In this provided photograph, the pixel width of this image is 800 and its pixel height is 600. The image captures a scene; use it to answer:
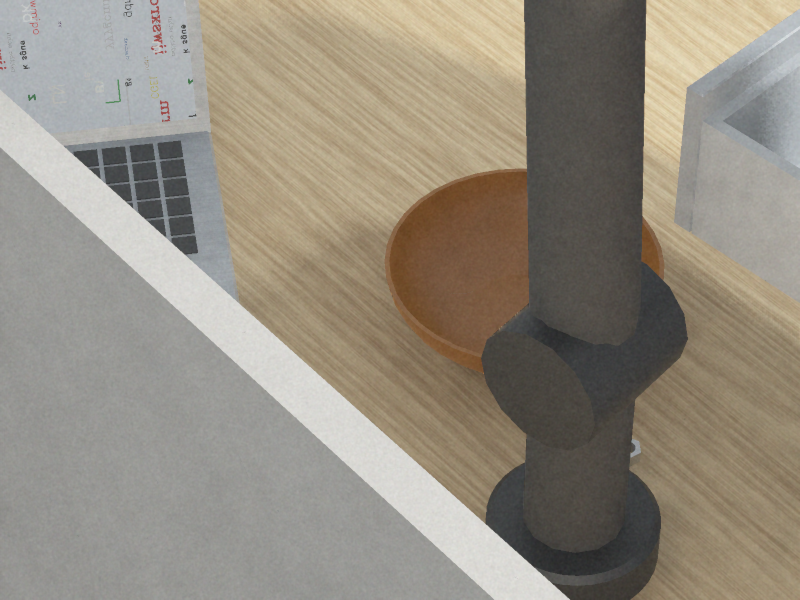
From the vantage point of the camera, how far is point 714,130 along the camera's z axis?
63.21 inches

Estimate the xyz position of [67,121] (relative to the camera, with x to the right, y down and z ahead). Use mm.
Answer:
(-226, -121, 1917)

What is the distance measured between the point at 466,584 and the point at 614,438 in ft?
1.966

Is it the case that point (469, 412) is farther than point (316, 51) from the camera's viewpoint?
No

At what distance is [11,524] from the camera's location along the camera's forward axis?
134.8 centimetres

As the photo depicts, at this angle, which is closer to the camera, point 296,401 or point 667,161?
point 296,401

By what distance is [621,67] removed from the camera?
4.579ft

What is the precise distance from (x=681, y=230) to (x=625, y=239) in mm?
409

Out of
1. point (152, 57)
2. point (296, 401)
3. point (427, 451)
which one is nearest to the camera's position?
point (296, 401)

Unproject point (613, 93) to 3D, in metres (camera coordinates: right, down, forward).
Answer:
(0.106, -0.103, 1.405)

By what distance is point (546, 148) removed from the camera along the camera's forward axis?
1.435 metres

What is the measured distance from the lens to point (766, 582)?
1.666 metres

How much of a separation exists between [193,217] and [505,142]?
228mm

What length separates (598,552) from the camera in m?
1.637

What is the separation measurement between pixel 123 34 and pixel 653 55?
0.381 metres

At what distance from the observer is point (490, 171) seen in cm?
184.8

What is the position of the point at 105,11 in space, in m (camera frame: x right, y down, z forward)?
(-0.198, -0.194, 1.900)

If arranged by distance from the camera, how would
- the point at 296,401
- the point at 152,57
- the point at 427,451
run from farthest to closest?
the point at 152,57 → the point at 427,451 → the point at 296,401

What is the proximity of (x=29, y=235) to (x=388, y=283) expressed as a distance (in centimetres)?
63.2

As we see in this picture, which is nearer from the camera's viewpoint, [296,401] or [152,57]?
[296,401]

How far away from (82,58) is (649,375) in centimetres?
54.3

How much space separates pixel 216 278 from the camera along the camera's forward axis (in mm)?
1830

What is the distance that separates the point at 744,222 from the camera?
1629mm
